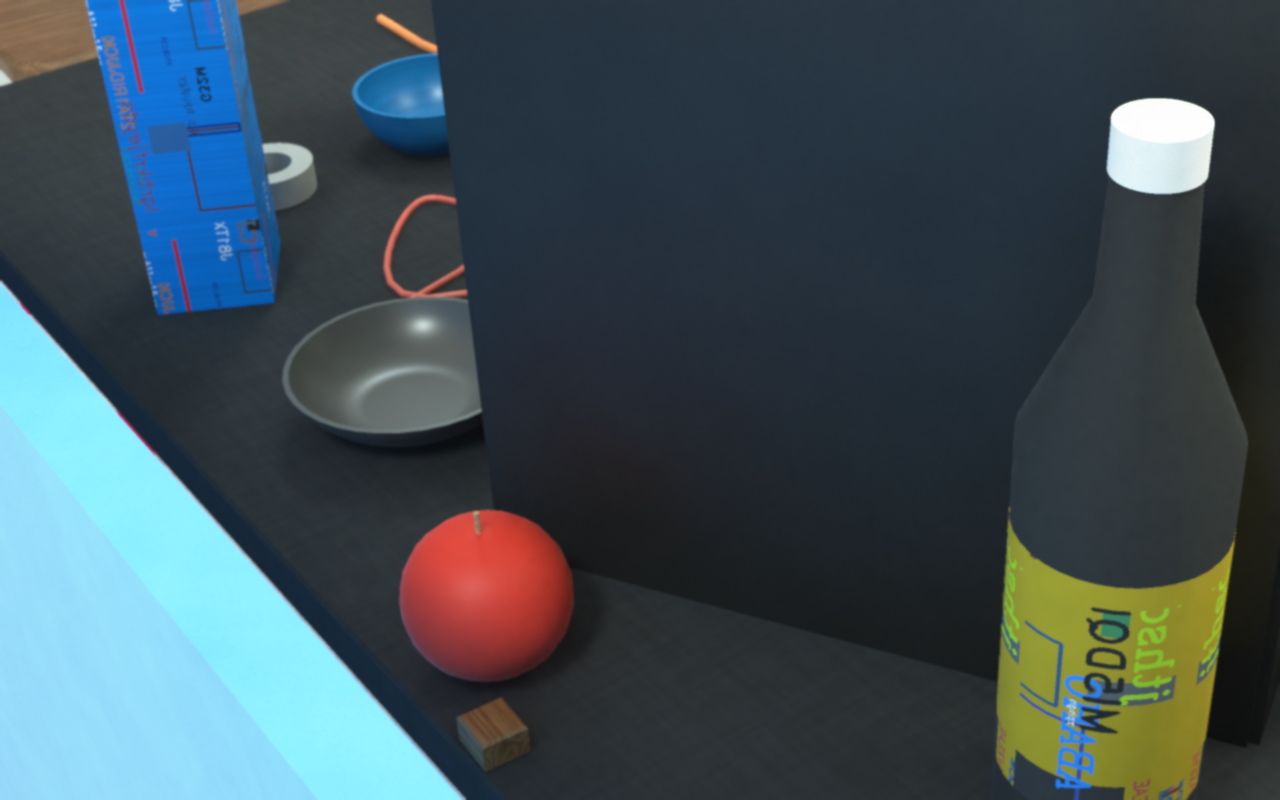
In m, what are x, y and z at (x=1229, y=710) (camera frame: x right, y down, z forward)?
(0.236, 0.124, 0.770)

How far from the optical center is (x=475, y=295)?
0.832m

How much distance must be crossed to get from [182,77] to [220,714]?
0.716 metres

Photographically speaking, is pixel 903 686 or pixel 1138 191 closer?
pixel 1138 191

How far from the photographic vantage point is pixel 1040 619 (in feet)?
2.161

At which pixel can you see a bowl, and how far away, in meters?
(389,373), 1.039 meters

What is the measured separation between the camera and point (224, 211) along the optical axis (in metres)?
1.080

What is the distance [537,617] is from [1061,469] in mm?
262

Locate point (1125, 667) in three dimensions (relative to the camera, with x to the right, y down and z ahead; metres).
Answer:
(0.165, 0.091, 0.651)

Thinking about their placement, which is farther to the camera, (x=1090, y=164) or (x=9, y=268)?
(x=9, y=268)

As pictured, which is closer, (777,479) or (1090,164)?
(1090,164)

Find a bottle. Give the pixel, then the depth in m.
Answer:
[1123, 502], 0.614 m

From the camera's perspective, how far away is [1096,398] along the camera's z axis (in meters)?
0.612

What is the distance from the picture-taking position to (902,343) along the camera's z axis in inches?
29.37

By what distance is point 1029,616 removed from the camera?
0.664 m

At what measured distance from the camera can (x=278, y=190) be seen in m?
1.206

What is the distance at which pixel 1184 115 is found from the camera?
581 millimetres

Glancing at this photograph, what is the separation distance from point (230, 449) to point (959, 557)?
1.317ft

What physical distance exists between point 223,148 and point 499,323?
299mm
